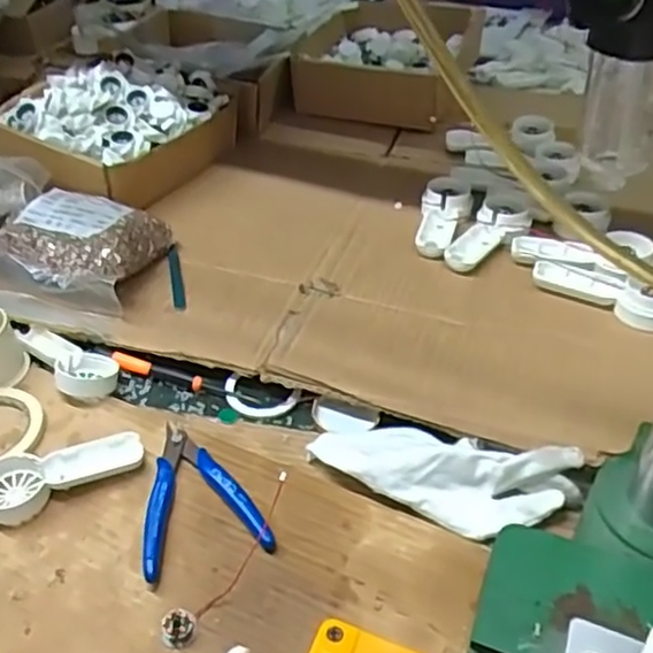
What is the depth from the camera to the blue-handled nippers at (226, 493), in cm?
49.3
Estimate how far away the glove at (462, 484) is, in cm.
48.2
